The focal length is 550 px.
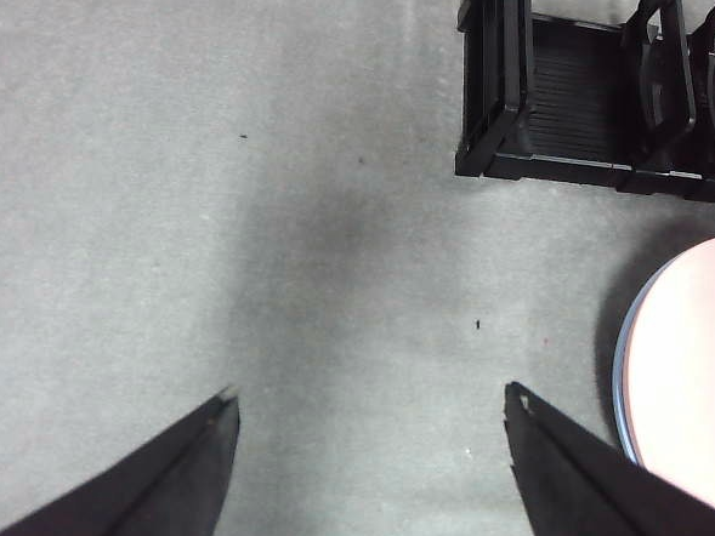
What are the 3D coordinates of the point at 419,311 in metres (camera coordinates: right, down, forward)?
(0.037, 0.026, 0.327)

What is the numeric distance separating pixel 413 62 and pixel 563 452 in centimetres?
32.7

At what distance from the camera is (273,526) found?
0.29m

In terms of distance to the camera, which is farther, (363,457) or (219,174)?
(219,174)

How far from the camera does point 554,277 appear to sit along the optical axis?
1.131 feet

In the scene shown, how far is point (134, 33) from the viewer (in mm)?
347

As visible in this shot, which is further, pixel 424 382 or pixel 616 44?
pixel 616 44

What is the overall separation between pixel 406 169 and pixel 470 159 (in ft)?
0.13

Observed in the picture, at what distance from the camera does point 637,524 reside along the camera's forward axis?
7.1 centimetres

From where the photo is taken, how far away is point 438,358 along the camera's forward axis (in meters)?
0.32

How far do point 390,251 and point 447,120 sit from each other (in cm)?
10.0

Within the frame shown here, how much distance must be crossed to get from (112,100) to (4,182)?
2.98 inches

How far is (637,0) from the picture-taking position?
410 mm

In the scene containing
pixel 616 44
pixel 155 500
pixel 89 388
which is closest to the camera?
pixel 155 500

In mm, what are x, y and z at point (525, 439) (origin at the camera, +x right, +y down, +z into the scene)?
(32, 33, 106)

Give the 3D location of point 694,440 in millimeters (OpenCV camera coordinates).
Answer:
(199, 102, 321)

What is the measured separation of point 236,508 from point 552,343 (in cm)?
20.3

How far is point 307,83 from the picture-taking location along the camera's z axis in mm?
355

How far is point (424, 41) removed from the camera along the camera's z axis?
0.38m

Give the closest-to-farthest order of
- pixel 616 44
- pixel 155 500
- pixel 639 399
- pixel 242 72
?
pixel 155 500, pixel 639 399, pixel 242 72, pixel 616 44

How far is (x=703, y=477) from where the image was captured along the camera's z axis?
0.32 meters

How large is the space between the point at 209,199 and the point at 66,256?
8.2 centimetres

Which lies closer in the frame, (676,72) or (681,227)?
(676,72)
